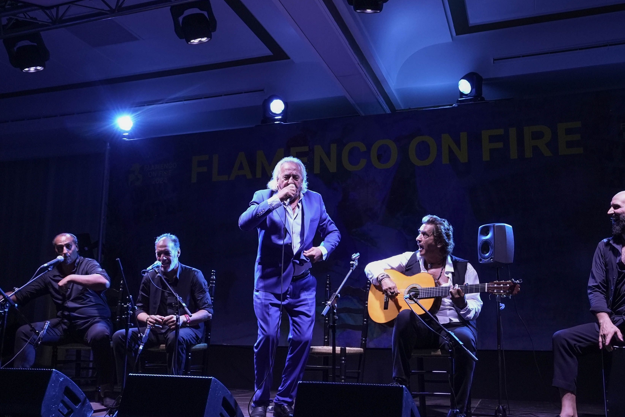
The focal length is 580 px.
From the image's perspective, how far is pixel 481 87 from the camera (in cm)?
591

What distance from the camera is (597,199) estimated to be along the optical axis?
518cm

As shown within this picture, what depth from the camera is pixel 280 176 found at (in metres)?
4.13

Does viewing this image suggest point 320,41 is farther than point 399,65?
No

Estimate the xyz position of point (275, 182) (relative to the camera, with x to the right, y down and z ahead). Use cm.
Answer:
(-27, -19, 421)

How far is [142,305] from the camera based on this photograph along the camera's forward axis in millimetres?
4880

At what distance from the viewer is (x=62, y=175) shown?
8172 millimetres

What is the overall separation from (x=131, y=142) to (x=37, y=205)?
2.26 metres

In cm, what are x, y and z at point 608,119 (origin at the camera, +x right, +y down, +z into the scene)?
(271, -81, 528)

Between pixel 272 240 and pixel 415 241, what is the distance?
1982 millimetres

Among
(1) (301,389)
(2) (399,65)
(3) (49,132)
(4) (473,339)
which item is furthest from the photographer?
(3) (49,132)

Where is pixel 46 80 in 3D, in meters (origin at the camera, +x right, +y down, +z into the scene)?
(-3.25, -1.56, 7.11)

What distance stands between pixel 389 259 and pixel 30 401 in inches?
100.0

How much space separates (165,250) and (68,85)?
3490 mm

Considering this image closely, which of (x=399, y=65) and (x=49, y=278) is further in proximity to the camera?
(x=399, y=65)

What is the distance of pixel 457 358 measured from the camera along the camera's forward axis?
12.0ft

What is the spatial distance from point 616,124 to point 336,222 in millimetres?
2759

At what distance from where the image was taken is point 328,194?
607 cm

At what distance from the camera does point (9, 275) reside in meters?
8.12

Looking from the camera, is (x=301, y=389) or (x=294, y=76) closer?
(x=301, y=389)

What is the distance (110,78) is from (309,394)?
5631 millimetres

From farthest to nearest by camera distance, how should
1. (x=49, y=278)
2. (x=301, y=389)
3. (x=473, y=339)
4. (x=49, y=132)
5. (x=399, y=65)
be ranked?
(x=49, y=132)
(x=399, y=65)
(x=49, y=278)
(x=473, y=339)
(x=301, y=389)

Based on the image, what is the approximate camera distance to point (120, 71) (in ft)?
22.7
